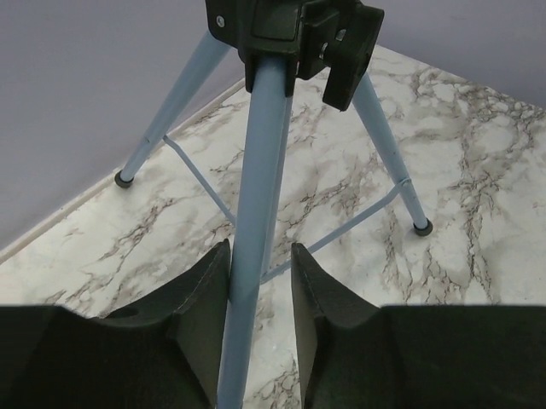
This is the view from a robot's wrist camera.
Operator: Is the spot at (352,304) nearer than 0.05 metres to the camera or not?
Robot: No
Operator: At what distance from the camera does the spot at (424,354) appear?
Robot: Approximately 0.032 metres
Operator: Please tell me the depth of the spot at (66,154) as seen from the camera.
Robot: Approximately 0.353 metres
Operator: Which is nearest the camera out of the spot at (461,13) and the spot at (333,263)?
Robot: The spot at (333,263)
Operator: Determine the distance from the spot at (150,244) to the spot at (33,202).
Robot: Approximately 0.129 metres
